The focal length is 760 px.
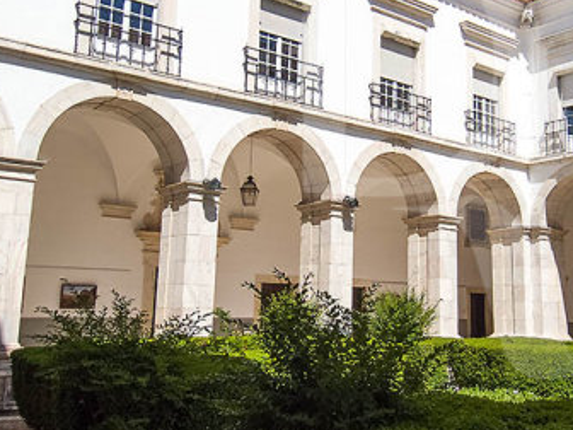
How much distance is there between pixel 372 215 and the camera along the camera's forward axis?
1902 centimetres

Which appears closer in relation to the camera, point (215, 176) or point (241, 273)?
point (215, 176)

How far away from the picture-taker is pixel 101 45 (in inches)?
460

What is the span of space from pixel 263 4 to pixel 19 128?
4.69 m

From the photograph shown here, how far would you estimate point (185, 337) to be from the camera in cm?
638

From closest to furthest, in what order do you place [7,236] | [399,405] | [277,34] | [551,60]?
[399,405] < [7,236] < [277,34] < [551,60]

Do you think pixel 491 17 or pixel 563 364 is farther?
pixel 491 17

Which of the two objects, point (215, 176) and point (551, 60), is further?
point (551, 60)

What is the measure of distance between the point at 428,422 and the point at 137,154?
12217 mm

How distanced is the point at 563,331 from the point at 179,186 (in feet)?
28.7

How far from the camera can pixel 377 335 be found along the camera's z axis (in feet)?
12.8

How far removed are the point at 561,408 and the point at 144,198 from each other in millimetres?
12333

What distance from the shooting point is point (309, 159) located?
13562mm

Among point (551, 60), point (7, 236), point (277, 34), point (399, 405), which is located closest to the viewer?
point (399, 405)

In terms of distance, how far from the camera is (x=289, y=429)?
363cm

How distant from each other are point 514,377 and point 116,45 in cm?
771

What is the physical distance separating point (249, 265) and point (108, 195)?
344 centimetres

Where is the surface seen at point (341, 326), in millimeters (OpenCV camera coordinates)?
(306, 587, 4120)

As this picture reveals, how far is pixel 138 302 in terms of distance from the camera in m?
15.6

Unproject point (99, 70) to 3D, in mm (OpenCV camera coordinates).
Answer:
(-2646, -2109, 11469)

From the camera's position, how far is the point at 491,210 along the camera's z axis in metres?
16.6

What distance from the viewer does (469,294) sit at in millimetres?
20434

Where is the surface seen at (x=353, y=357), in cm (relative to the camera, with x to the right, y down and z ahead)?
(35, 70, 386)
